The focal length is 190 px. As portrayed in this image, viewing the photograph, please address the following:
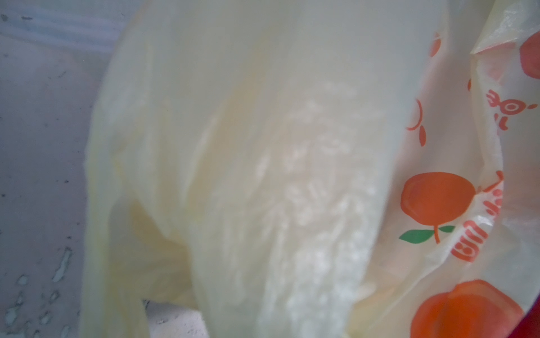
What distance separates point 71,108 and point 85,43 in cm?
3.6

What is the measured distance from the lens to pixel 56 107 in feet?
0.335

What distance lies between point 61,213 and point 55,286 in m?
0.036

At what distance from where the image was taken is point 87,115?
10.6cm

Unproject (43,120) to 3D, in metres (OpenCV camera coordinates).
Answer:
(-0.118, -0.027, 0.100)

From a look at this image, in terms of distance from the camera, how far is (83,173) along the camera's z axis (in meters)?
0.104

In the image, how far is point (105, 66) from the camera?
0.109m

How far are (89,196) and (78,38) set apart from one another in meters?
0.083

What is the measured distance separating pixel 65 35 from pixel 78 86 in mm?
27

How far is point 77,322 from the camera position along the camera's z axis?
100 millimetres

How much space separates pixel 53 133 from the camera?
10.1 centimetres

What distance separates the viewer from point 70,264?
0.329 ft

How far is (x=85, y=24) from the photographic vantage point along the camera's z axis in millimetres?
107

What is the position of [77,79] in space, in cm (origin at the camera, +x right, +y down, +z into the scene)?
(-10.5, -5.0, 10.5)

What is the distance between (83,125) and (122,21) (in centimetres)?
6.3

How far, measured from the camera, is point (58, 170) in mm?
101

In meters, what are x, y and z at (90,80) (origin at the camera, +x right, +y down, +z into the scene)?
(-0.099, -0.050, 0.107)
